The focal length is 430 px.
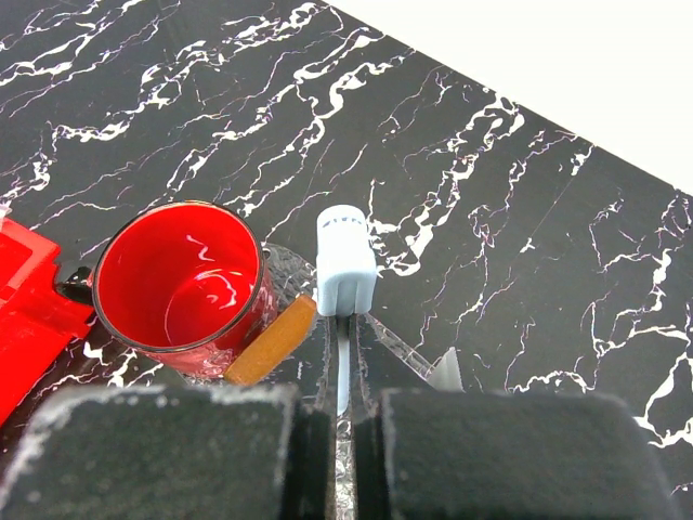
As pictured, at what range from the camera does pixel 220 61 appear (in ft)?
1.37

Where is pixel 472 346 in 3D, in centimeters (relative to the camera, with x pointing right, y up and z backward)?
(8.6, -5.7, -29.8)

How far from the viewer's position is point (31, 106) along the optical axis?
39.0 centimetres

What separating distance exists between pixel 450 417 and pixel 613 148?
1.380ft

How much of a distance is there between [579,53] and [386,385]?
0.36m

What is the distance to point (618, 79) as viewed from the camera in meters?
0.33

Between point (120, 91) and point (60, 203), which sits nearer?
point (60, 203)

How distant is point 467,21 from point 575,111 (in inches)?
4.89

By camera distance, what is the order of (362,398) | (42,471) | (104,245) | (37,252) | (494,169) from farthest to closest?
(494,169) → (104,245) → (37,252) → (362,398) → (42,471)

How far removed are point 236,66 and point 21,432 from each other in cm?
35.1

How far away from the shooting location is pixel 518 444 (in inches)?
1.24

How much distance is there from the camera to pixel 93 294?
21.6 centimetres

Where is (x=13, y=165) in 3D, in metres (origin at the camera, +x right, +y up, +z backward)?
(-0.290, 0.086, -0.361)

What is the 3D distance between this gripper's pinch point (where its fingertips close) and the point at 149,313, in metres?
0.17

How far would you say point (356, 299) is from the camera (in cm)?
11.6

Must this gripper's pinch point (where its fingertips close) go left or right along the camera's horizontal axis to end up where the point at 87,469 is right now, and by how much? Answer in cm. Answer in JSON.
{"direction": "left", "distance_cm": 1.7}

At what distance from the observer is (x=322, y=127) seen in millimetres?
383

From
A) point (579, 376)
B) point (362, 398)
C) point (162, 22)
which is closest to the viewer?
point (362, 398)

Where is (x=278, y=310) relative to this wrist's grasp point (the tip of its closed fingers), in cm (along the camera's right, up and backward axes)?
(-5.0, -1.3, -15.5)

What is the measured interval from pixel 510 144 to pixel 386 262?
165 mm

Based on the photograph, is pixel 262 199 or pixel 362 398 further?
pixel 262 199

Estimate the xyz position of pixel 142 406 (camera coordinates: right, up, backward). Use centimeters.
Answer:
(-1.6, -1.1, -3.3)

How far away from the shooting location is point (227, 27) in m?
0.44

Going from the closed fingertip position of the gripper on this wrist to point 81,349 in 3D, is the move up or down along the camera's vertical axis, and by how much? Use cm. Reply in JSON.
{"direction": "down", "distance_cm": 4.0}

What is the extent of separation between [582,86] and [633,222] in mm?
121

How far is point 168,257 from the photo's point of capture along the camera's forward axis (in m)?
0.27

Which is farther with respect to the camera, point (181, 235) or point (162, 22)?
point (162, 22)
